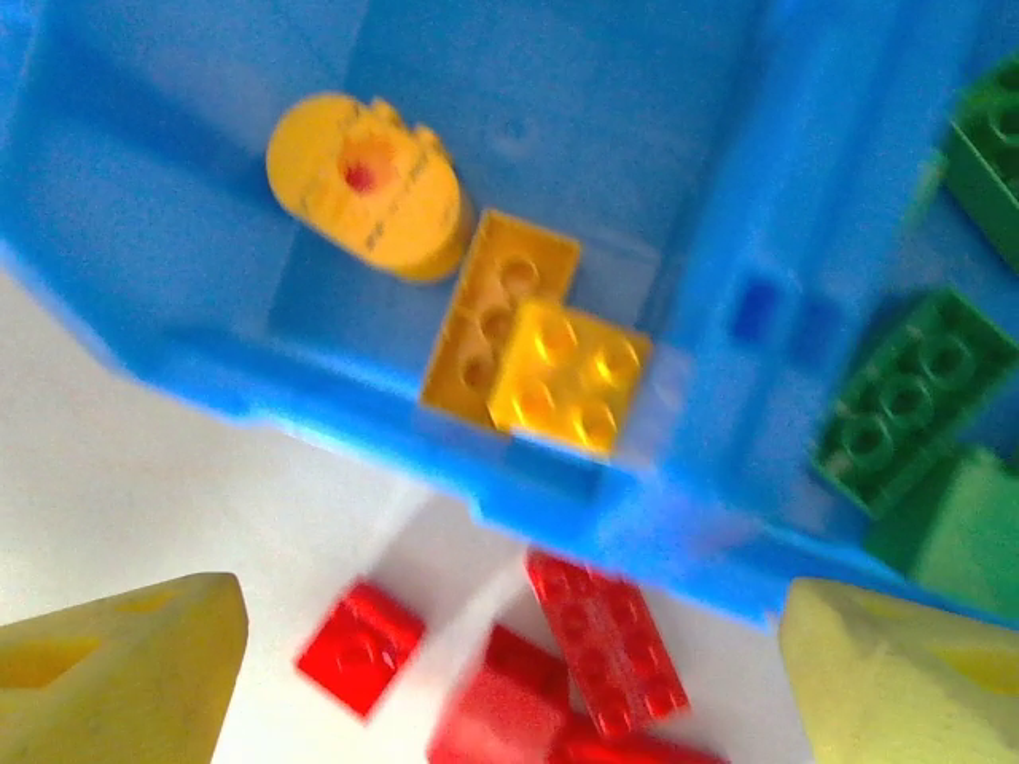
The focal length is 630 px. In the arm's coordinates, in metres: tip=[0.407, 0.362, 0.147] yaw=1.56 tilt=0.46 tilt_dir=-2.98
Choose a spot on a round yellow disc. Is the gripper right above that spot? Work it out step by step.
Round yellow disc: pixel (363, 183)
Spot straight below the gripper: (535, 506)
Error right in the picture: about -0.053 m
Error up in the picture: about 0.089 m
Picture right, in the arm's axes = (cos(yaw), sin(yaw)) = (cos(1.56), sin(1.56)) = (0.011, 1.000)
Picture up, in the arm's axes = (-sin(yaw), cos(yaw)) = (-1.000, 0.011)
Move = error right * picture right + error up * picture up = -0.053 * (0.011, 1.000) + 0.089 * (-1.000, 0.011) = (-0.090, -0.052) m
New position = tip + move = (0.407, 0.362) + (-0.090, -0.052) = (0.317, 0.310) m
Length of the move = sqrt((-0.090)^2 + (-0.052)^2) = 0.104 m
Lined up (within 0.02 m)? 0.104 >= 0.02, so no
